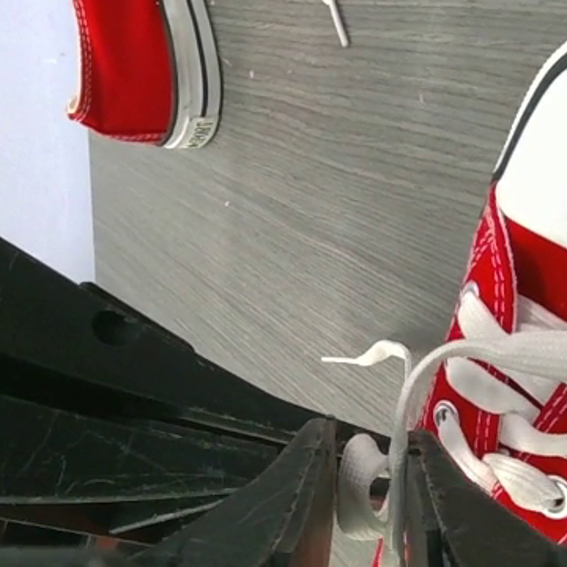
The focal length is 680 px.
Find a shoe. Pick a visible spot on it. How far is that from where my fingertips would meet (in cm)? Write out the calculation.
Where the fingertips would meet: at (365, 438), depth: about 14.9 cm
Shoe: at (147, 100), depth: about 33.6 cm
Forward = object depth - fingertip depth = 33.6 - 14.9 = 18.7 cm
Right of the fingertips: about -11.2 cm
Down from the fingertips: about -14.7 cm
Total distance = sqrt(forward^2 + right^2 + down^2) = sqrt(18.7^2 + (-11.2)^2 + (-14.7)^2) = 26.3 cm
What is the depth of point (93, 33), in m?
0.320
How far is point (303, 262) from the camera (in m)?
0.320
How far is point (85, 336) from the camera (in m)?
0.140
